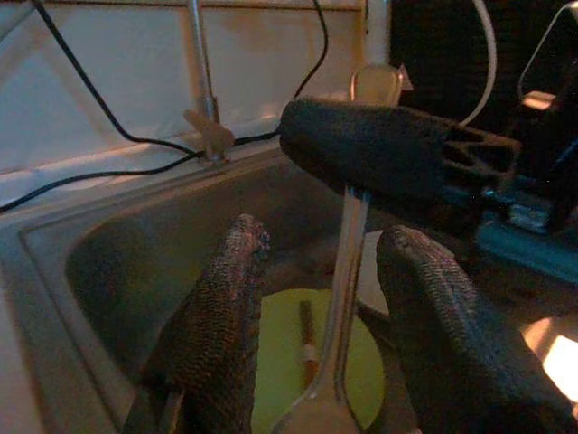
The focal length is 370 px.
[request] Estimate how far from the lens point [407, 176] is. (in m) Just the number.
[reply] 0.096
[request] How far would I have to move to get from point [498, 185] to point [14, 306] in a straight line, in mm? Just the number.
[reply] 305
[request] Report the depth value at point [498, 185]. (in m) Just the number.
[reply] 0.089
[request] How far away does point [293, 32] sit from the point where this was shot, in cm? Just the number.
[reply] 59.8
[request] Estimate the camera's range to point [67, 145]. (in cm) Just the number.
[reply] 43.6
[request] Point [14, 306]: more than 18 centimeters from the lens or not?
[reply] yes
